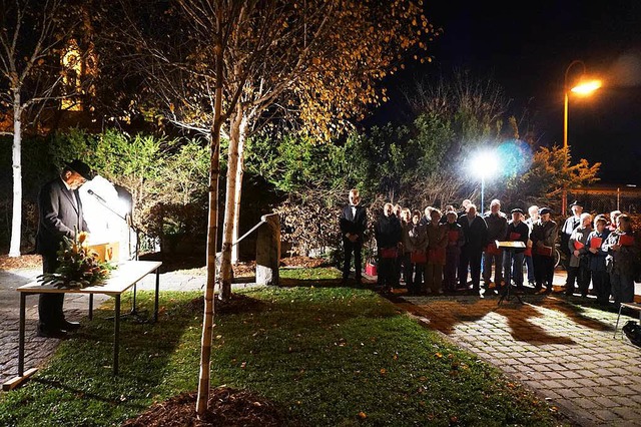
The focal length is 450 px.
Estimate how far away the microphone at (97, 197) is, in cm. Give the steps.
Opposite edges: (88, 189), (104, 203)
Actual size parallel to the image plane ≈ 32.1 cm
Size in pixels = √((104 - 88)² + (203 - 189)²) = 21 px
Depth = focal length × actual size / size in pixels = 450 × 32.1 / 21 = 687.9 cm
